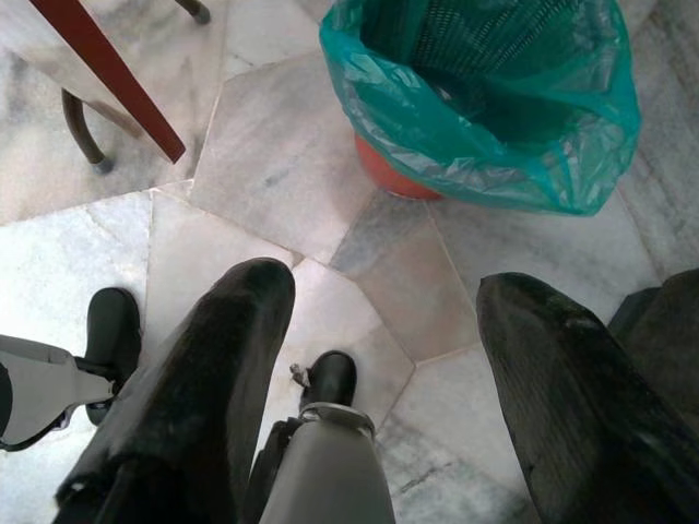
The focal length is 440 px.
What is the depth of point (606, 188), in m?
0.381
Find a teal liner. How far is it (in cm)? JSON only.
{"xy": [481, 98], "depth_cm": 61.0}
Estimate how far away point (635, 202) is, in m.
0.678
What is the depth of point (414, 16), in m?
0.505
